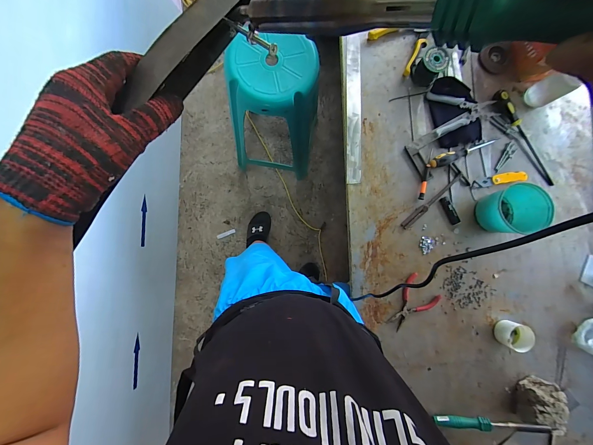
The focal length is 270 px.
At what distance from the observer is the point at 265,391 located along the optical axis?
0.836 feet

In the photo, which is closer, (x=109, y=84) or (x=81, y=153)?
(x=81, y=153)

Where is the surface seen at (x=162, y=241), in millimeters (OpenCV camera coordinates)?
(-652, 91, 1318)

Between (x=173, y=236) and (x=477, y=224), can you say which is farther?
(x=173, y=236)

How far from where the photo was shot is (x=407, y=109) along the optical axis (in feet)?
2.463

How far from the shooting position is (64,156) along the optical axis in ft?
0.613

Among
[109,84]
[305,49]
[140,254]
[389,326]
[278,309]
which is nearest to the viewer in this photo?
[109,84]

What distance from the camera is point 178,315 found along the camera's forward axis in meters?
1.407

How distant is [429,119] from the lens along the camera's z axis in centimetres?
74.5

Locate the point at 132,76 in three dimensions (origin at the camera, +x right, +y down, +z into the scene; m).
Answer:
(-0.143, -0.128, 0.236)

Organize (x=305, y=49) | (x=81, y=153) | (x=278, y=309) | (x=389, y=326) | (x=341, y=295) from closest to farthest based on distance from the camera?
(x=81, y=153)
(x=278, y=309)
(x=341, y=295)
(x=389, y=326)
(x=305, y=49)

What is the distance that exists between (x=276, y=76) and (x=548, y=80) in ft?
2.405

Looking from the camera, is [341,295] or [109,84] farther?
[341,295]

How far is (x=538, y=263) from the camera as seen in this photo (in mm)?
767

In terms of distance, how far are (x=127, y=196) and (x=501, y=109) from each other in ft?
4.264

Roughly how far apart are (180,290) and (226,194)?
563 mm

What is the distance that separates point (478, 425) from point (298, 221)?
3.452 feet

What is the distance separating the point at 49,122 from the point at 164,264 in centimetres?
127.8

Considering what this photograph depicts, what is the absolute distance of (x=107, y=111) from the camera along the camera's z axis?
21.2cm

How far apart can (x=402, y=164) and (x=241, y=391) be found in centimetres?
67.2

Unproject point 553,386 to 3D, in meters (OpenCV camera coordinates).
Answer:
(0.660, 0.420, 0.693)

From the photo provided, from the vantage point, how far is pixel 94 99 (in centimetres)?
20.8

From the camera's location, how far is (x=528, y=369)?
0.725 m
